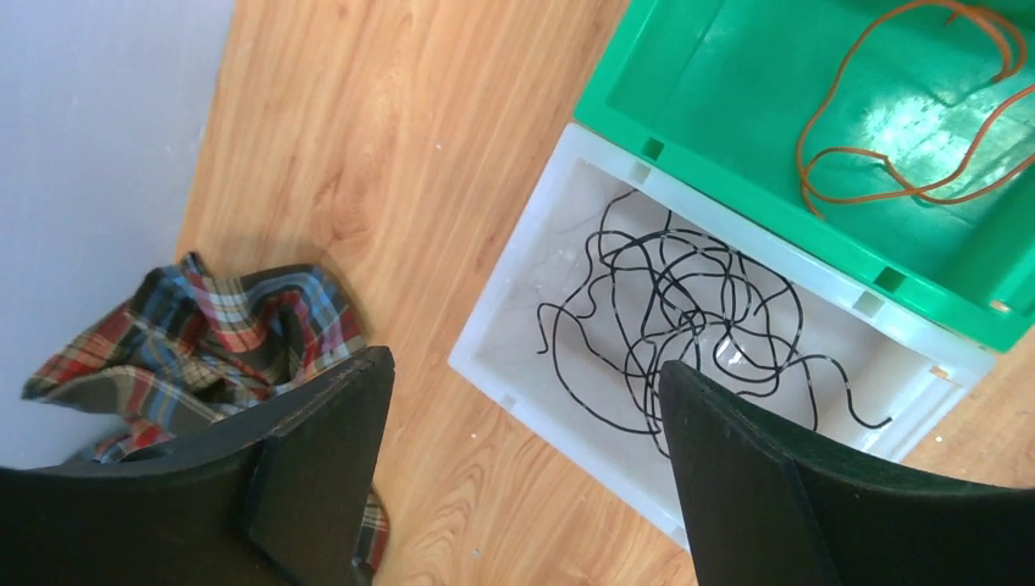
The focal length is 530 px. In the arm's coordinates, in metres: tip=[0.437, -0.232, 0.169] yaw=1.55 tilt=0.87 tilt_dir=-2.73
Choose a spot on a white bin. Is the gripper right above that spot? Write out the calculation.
White bin: at (922, 381)
Where the gripper would land: (646, 310)
Offset right in the image ≈ 0.113 m
Offset up in the image ≈ -0.015 m
Image right, in the arm's axes = (cos(yaw), sin(yaw)) = (cos(1.55), sin(1.55)) = (0.021, 1.000)
Image up, in the arm's axes = (-sin(yaw), cos(yaw)) = (-1.000, 0.021)
Move = offset right · image right + offset up · image up = 0.113 · (0.021, 1.000) + (-0.015) · (-1.000, 0.021) = (0.017, 0.113) m
Target = tip + move = (0.437, -0.232) + (0.017, 0.113) = (0.454, -0.119) m
Length of the move = √(0.017² + 0.113²) = 0.114 m
Lined up (within 0.02 m)? 0.114 ≥ 0.02, so no
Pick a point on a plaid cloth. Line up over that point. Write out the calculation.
Plaid cloth: at (210, 344)
Where the gripper would land: (646, 310)
Offset right in the image ≈ -0.305 m
Offset up in the image ≈ -0.043 m
Image right, in the arm's axes = (cos(yaw), sin(yaw)) = (cos(1.55), sin(1.55)) = (0.021, 1.000)
Image up, in the arm's axes = (-sin(yaw), cos(yaw)) = (-1.000, 0.021)
Move = offset right · image right + offset up · image up = -0.305 · (0.021, 1.000) + (-0.043) · (-1.000, 0.021) = (0.037, -0.306) m
Target = tip + move = (0.437, -0.232) + (0.037, -0.306) = (0.474, -0.538) m
Length of the move = √(0.037² + (-0.306)²) = 0.308 m
Lined up already (within 0.02 m)? 0.308 ≥ 0.02, so no
